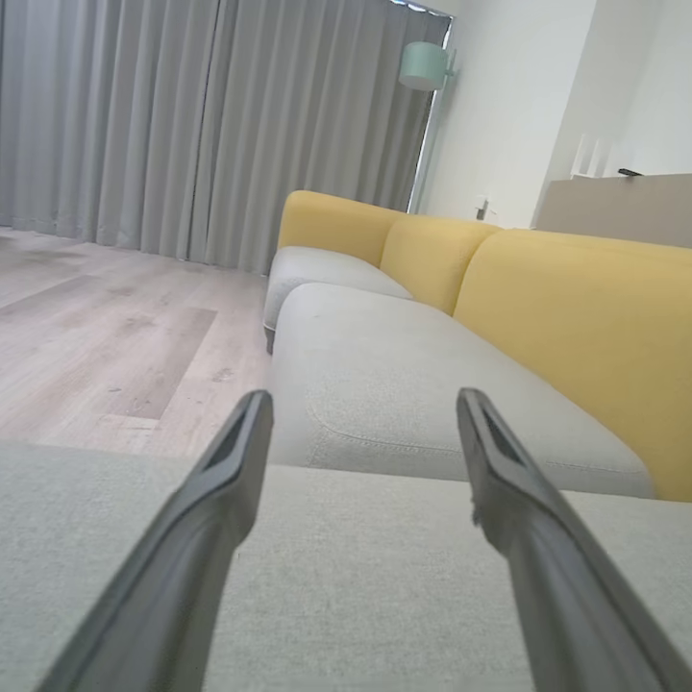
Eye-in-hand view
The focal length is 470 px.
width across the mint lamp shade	0.3 m
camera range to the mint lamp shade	2.8 m
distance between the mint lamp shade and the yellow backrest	2.7 m
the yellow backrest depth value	0.8 m
